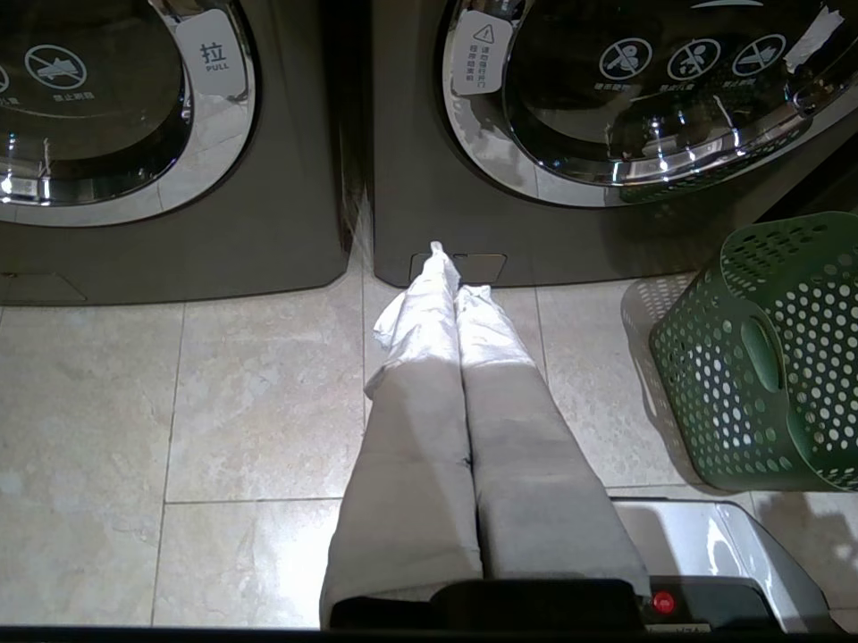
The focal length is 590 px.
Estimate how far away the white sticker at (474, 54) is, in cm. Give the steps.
Physical size ≈ 5.4 cm
Edge pixels: (453, 50), (504, 60)
Apparent size = √((504 - 453)² + (60 - 50)²) = 52 px
Depth = focal length · physical size / apparent size = 590 · 5.4 / 52 = 61.3 cm
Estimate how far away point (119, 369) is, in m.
1.073
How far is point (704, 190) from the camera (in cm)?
88.3
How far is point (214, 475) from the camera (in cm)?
101.0
